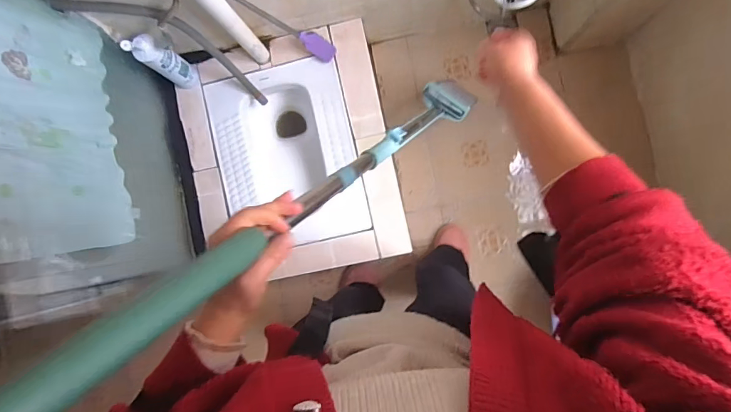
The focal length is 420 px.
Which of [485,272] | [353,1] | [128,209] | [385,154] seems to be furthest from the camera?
[485,272]

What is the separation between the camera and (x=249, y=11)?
105.0 centimetres

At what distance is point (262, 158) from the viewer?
136.8cm

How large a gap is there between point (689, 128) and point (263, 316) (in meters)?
1.448

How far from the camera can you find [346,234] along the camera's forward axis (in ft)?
4.067

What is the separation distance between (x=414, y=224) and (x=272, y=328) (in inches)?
35.49

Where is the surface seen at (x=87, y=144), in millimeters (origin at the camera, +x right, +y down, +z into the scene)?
(-614, -136, 924)

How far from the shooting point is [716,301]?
0.286 m

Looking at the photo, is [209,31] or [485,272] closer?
[209,31]

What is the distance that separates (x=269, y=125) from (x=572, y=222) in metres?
1.182

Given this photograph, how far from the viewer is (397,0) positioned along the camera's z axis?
120.2 centimetres

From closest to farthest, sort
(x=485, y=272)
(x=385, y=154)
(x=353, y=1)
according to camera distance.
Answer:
1. (x=385, y=154)
2. (x=353, y=1)
3. (x=485, y=272)

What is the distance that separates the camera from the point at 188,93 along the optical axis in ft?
4.307

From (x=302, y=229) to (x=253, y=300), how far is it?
874 millimetres

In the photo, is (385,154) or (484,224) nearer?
(385,154)

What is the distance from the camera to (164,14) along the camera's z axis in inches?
39.29

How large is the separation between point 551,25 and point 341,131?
788 mm

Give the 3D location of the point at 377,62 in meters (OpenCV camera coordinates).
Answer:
(0.041, -0.498, 1.451)

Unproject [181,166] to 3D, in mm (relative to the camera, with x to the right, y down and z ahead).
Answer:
(-582, -125, 1324)

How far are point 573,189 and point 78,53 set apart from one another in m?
1.060

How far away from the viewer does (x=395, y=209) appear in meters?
1.262

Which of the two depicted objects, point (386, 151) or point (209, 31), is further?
point (209, 31)

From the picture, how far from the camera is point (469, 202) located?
1423 mm
